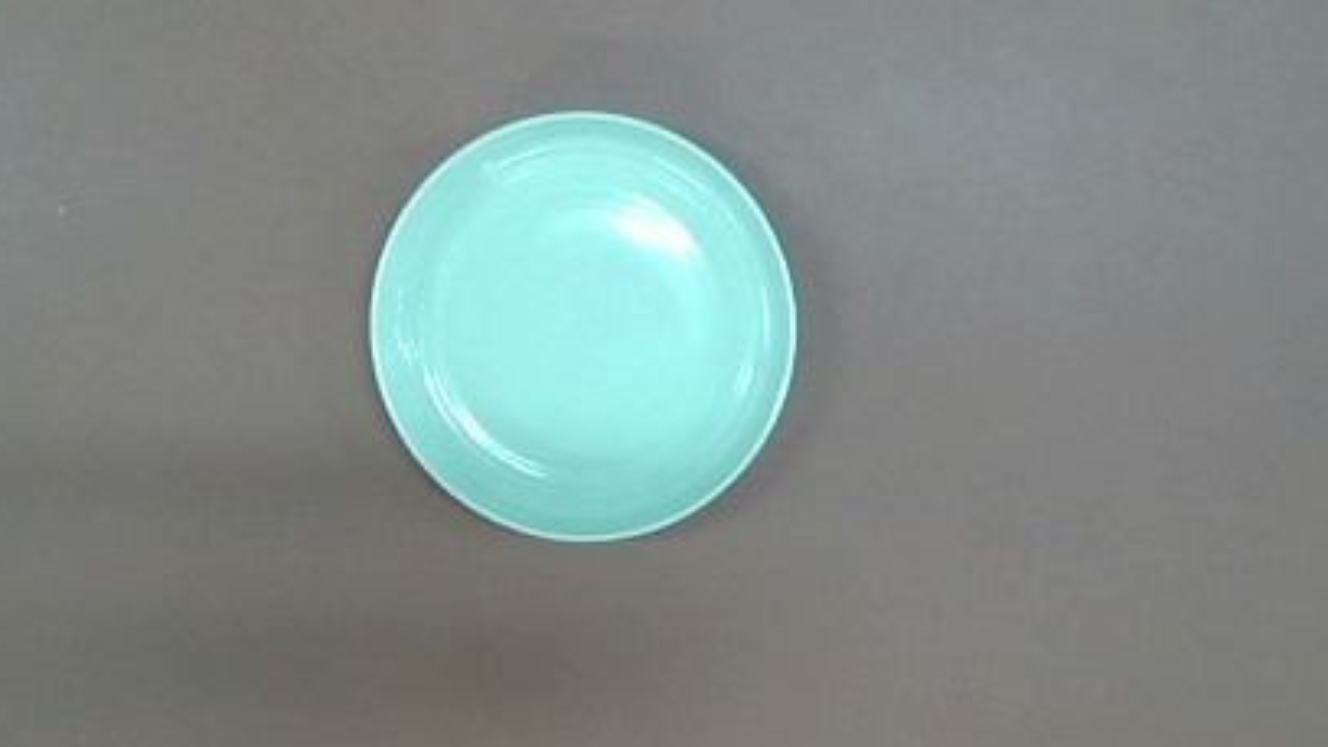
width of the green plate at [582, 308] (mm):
197
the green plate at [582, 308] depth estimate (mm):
605
